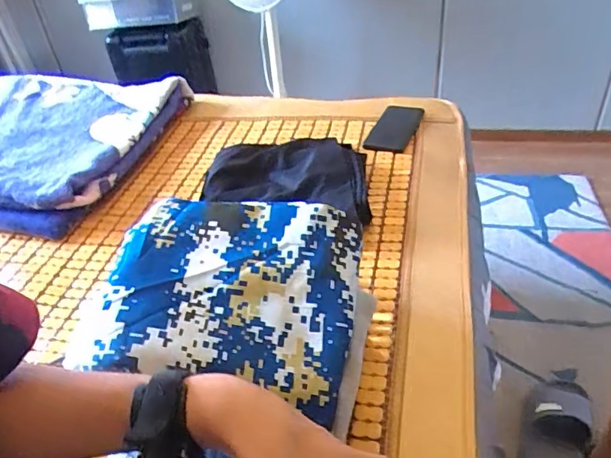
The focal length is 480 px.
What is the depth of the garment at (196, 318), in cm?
46.3
